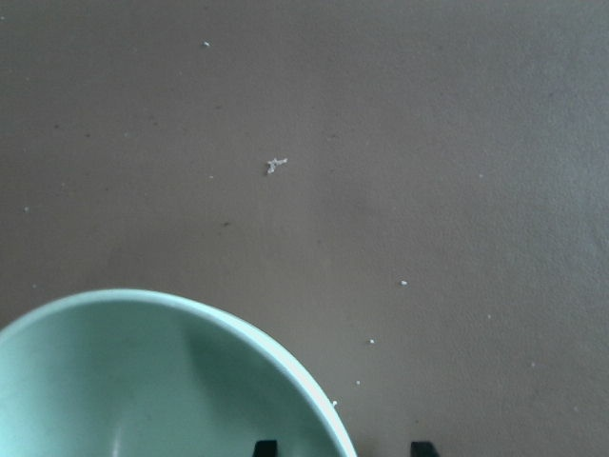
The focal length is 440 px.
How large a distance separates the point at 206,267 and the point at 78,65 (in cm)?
10.9

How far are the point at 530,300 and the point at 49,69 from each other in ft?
0.729

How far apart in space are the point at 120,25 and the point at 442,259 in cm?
16.9

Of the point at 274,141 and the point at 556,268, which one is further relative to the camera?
the point at 274,141

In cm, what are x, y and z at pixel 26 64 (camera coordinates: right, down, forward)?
(-12.8, -7.5, 20.1)

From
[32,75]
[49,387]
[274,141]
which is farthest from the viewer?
[32,75]

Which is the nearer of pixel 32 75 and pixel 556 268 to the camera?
pixel 556 268

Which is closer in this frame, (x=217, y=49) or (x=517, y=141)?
(x=517, y=141)

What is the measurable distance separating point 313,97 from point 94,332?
115mm

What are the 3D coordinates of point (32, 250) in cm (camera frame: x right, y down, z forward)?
(-12.0, 1.0, 19.3)

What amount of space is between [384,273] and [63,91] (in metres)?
0.161

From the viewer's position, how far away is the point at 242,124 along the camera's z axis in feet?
0.588

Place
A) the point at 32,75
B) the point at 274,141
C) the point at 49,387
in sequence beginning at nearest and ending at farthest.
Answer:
the point at 49,387 → the point at 274,141 → the point at 32,75

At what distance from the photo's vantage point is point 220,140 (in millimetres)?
180

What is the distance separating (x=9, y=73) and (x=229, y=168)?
118 millimetres

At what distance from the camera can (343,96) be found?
0.565 feet

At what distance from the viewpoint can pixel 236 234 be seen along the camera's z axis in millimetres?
176

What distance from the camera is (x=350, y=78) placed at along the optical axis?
0.172 metres

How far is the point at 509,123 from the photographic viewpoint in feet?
0.525

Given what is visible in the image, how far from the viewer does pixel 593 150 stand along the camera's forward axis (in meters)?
0.154

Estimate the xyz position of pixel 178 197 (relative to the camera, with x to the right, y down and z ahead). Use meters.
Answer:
(-0.053, -0.012, 0.182)

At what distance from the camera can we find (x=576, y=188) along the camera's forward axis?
154mm

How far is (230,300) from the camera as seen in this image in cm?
17.4
